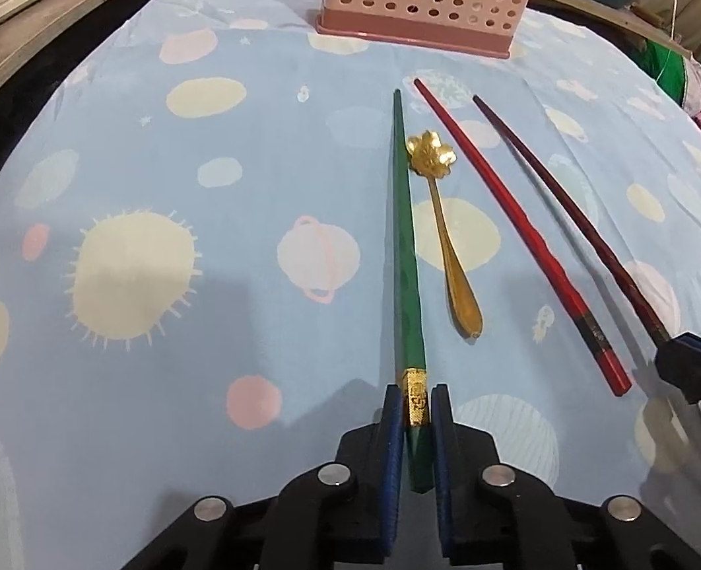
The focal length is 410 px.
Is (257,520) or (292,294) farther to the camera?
(292,294)

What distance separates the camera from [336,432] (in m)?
0.13

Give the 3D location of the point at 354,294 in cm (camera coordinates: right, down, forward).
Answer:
(0.2, 0.4, 16.0)

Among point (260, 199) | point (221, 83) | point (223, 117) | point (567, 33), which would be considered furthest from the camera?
point (567, 33)

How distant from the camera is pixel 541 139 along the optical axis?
9.45 inches

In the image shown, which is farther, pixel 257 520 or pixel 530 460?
pixel 530 460

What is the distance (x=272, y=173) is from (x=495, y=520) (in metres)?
0.18

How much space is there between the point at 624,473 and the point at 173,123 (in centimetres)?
29.1

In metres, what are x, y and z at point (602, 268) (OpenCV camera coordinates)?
(0.129, -0.009, 0.181)

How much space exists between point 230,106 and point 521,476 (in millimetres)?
242

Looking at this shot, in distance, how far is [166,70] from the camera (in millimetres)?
249

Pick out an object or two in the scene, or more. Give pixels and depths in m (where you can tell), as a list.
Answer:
- blue planet-print cloth (151,178): 0.188 m
- green chopstick (404,230): 0.175 m
- wooden counter (20,26)

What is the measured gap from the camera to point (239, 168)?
196mm

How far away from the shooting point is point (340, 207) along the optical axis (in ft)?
0.61

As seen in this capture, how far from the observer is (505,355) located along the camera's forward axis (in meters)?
0.15

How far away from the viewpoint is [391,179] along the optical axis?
200mm

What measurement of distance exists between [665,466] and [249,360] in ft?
0.58

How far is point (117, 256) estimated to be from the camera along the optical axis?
0.525ft
